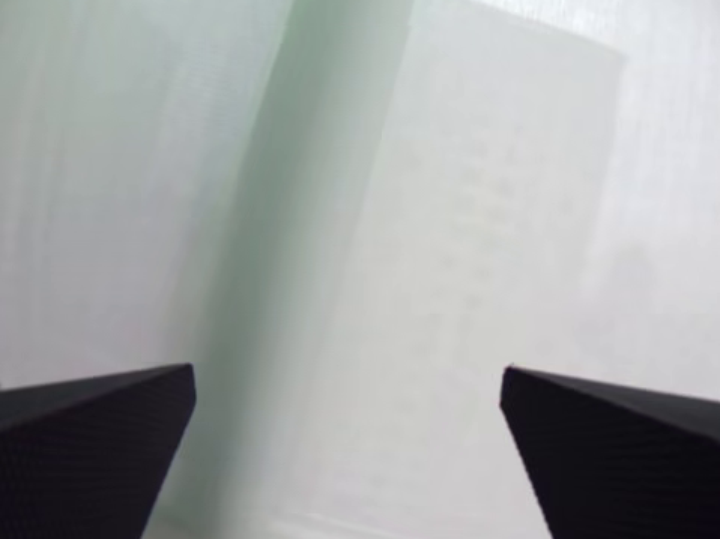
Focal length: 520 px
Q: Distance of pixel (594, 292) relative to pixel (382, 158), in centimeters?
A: It comes to 26.7 centimeters.
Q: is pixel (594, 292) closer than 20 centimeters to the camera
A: No.
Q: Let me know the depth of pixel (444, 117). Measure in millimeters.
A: The camera is 510 millimeters from pixel (444, 117).
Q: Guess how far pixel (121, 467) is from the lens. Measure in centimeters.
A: Depth: 7.6 centimeters.
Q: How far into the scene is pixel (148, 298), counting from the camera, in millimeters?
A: Depth: 537 millimeters.
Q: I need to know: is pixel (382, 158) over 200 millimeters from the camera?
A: Yes.
